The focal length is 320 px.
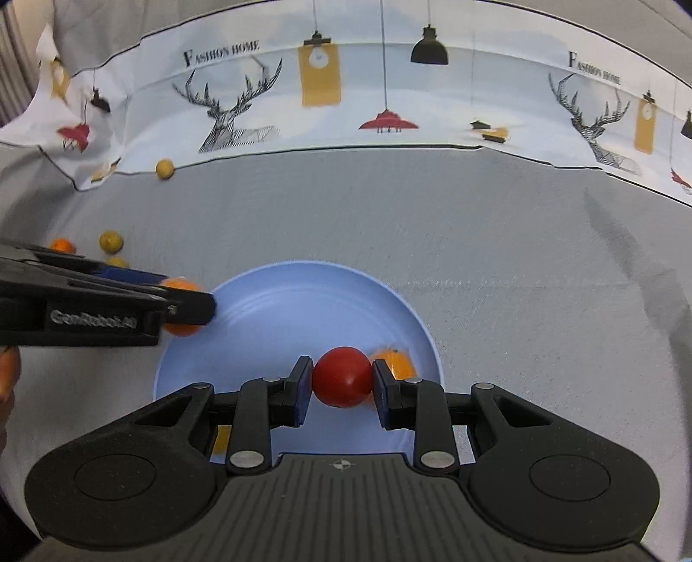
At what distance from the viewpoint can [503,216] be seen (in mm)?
299

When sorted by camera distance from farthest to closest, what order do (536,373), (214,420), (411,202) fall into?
(411,202)
(536,373)
(214,420)

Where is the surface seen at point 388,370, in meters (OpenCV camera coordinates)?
(0.017, 0.031, 0.120)

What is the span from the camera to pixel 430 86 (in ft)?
1.347

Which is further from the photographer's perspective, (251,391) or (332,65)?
(332,65)

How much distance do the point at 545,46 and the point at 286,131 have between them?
0.433m

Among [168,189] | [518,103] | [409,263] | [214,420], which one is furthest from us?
[518,103]

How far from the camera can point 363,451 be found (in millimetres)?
190

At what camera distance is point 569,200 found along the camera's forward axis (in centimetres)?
30.7

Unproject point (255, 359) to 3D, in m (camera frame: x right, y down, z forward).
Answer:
(-0.065, 0.051, 0.231)

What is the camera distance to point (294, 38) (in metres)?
0.373

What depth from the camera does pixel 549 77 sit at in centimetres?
35.4

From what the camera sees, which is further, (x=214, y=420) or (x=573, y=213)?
(x=573, y=213)

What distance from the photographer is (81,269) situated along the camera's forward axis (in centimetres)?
13.8

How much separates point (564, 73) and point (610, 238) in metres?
0.305

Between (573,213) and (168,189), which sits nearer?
(573,213)

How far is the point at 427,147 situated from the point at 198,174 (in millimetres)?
295

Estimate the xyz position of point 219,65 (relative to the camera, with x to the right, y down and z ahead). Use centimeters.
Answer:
(-19.8, -36.0, 40.0)

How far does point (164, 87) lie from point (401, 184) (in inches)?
17.36

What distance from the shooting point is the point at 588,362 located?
0.209 metres

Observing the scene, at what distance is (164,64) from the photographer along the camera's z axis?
375 millimetres

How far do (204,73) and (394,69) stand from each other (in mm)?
304

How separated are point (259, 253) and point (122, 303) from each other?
0.667 feet
